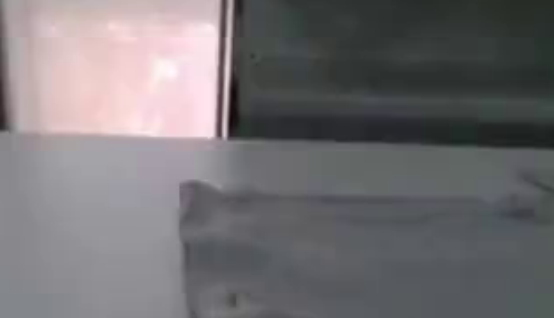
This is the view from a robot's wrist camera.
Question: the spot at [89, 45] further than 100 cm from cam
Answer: Yes.

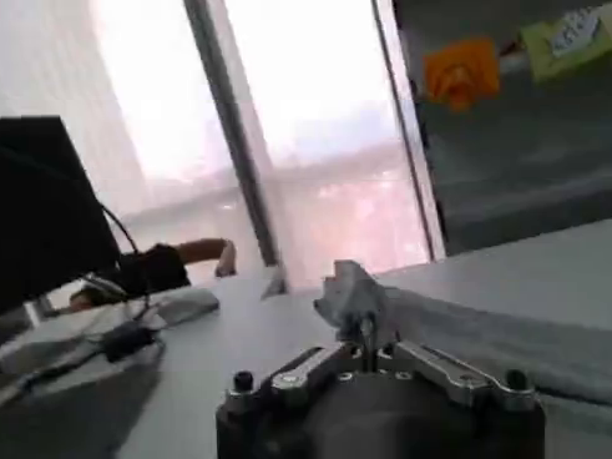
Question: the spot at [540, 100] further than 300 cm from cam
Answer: No.

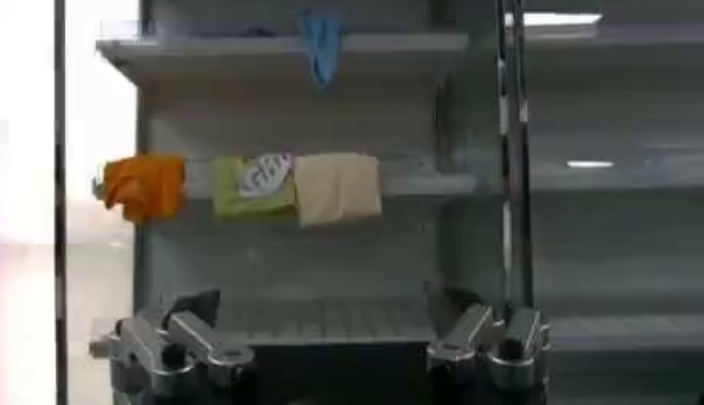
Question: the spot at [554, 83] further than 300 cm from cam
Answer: No.

